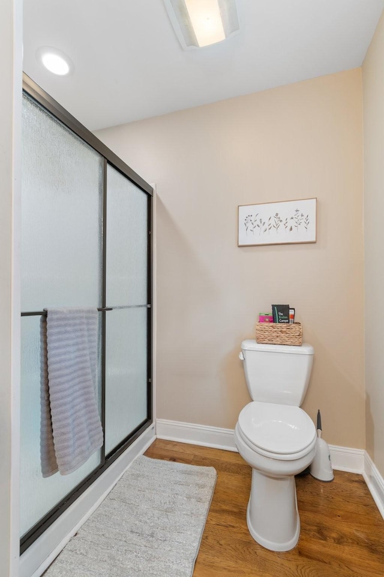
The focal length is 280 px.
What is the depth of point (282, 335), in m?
1.73
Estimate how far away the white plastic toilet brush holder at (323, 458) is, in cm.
168.4
